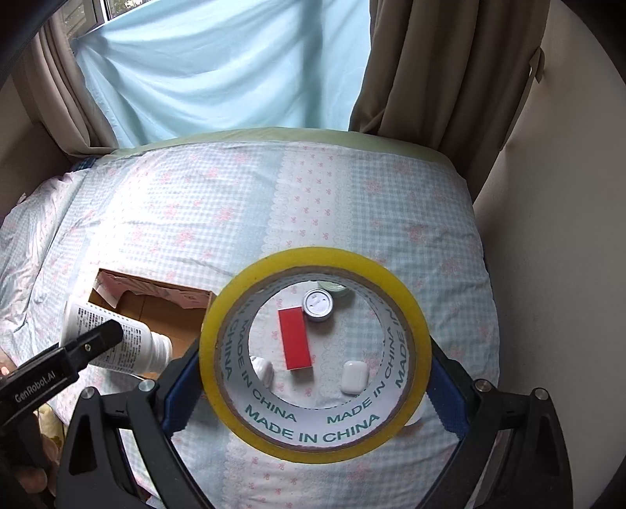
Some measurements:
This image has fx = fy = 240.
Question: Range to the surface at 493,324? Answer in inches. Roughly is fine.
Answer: Around 16 in

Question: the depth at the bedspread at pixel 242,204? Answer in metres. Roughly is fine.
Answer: Around 0.54 m

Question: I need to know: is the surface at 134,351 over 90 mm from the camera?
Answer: Yes

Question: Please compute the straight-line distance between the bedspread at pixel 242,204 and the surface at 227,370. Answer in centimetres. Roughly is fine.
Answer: Around 51 cm

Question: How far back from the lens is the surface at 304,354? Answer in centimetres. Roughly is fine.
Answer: Around 37 cm

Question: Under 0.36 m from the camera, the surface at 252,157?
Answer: No

